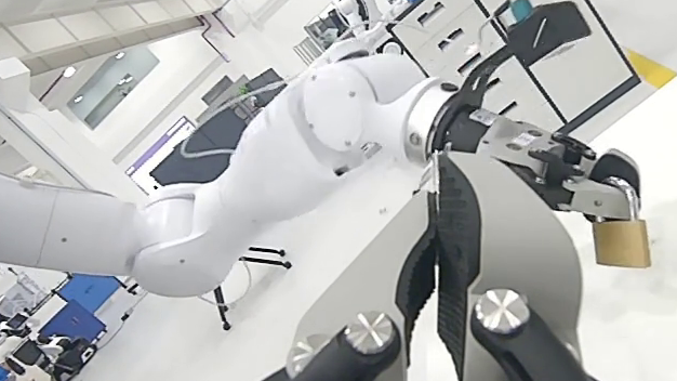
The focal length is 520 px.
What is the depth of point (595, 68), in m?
2.43
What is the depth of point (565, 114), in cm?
250.6
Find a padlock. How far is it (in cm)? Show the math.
Pixel: (623, 244)
Edges: (595, 246), (649, 243)
Size in pixels = sqrt((649 - 595)^2 + (246 - 243)^2) = 54 px
Physical size ≈ 3.9 cm
Depth = focal length * physical size / size in pixels = 520 * 3.9 / 54 = 37.6 cm
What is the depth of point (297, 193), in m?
0.53
